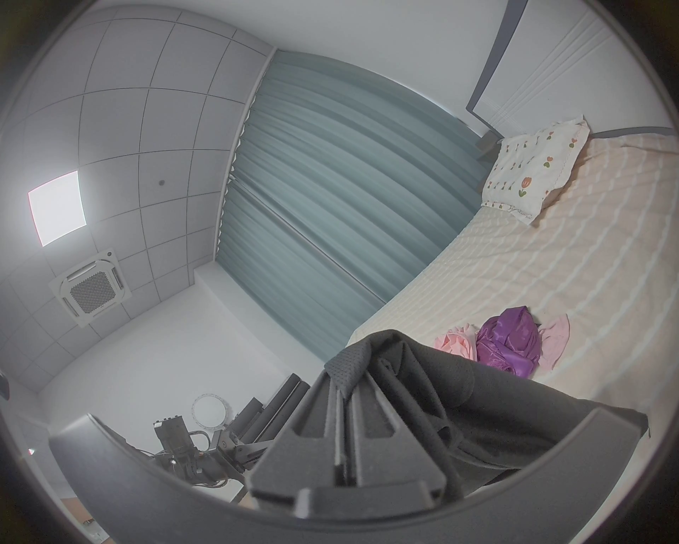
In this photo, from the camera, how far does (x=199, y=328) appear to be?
244.3 cm

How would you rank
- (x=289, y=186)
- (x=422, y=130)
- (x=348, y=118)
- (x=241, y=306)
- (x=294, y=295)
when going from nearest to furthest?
1. (x=422, y=130)
2. (x=348, y=118)
3. (x=289, y=186)
4. (x=294, y=295)
5. (x=241, y=306)

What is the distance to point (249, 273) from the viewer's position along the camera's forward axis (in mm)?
2688

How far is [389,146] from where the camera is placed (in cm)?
128.4

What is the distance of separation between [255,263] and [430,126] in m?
2.596

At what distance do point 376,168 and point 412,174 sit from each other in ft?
0.980

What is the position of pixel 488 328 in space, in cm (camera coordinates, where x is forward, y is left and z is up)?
(32.7, -33.3, -12.4)

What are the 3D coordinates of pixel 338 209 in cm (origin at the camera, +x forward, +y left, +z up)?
(169.3, 0.3, 60.0)

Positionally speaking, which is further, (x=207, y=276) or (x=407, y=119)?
(x=207, y=276)

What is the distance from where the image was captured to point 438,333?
1.894 feet

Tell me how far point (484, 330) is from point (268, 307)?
2920 mm

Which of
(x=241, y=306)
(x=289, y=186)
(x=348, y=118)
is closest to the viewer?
(x=348, y=118)

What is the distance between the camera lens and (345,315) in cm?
221.6

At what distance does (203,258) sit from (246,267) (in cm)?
92.6

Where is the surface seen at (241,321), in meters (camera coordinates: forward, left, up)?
(2.593, 1.507, -0.748)

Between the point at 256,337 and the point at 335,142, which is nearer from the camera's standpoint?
the point at 335,142

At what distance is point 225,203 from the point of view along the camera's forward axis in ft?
7.646

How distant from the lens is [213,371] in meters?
2.159

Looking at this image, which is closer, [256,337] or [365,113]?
[365,113]

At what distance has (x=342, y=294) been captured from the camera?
209.3 centimetres

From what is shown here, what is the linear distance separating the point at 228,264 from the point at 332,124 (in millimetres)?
2662

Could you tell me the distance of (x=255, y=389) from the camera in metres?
2.294

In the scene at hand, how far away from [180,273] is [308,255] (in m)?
2.267
